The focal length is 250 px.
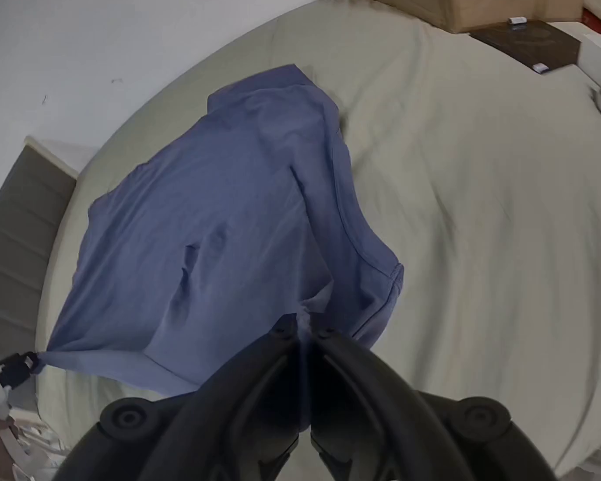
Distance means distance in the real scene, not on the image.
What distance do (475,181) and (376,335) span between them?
17.2 cm

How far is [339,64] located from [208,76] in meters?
0.44

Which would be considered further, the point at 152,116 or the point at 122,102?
the point at 122,102

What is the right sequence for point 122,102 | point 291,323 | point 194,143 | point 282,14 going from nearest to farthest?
1. point 291,323
2. point 194,143
3. point 282,14
4. point 122,102

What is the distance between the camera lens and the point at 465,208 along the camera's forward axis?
196 mm

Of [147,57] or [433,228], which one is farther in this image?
[147,57]

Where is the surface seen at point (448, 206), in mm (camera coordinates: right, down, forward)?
(138, -29, 203)

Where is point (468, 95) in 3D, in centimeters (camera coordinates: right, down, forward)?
(21.5, -17.9, 23.1)

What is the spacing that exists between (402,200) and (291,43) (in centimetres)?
49.8

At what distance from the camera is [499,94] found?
21.2cm

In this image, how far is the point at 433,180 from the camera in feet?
0.72

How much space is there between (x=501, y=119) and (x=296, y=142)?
0.829 feet

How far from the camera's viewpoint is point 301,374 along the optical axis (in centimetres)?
8.9

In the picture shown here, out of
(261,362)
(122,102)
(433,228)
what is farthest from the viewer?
(122,102)

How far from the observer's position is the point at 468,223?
191 millimetres

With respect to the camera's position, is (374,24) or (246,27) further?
(246,27)

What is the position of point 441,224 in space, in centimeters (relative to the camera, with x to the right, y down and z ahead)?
(12.7, -1.2, 20.2)

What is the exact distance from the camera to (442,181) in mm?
214

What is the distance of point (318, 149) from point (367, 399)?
0.813ft

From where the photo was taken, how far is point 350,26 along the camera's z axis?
0.40 meters

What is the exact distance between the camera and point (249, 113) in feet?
1.07

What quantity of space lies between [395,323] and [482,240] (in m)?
0.10

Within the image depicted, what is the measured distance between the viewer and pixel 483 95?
222 mm
